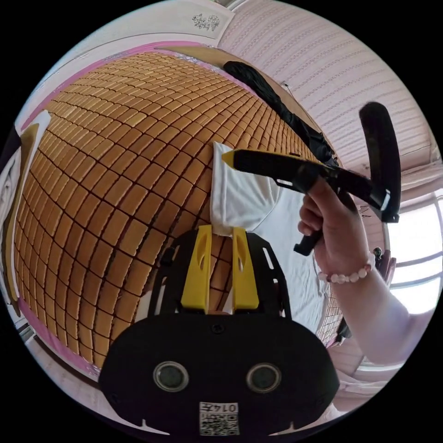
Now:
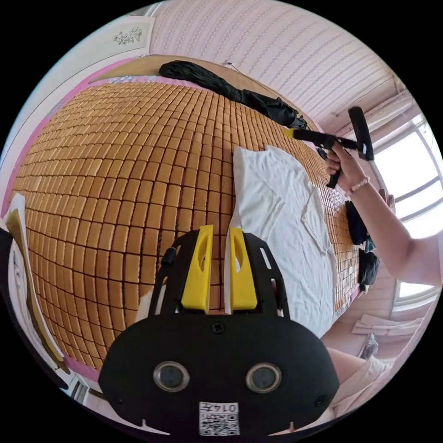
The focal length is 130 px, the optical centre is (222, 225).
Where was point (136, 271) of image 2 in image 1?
[136, 243]
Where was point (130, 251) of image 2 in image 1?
[139, 218]
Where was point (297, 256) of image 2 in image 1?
[300, 287]
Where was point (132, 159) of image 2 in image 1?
[177, 128]
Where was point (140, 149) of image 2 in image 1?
[189, 123]
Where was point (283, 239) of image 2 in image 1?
[293, 266]
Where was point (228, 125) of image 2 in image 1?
[274, 139]
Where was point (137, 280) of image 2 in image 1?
[133, 254]
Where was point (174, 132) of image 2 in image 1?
[226, 123]
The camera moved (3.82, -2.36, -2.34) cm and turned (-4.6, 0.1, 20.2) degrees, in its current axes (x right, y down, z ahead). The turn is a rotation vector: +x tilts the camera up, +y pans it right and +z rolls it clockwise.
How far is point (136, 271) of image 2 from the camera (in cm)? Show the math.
Same point in image 1: (136, 243)
Lens distortion: too large to triangulate
Estimated depth ≈ 17.0 cm
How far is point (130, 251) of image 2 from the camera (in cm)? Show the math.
Same point in image 1: (139, 218)
Lens distortion: too large to triangulate
Estimated depth ≈ 17.4 cm
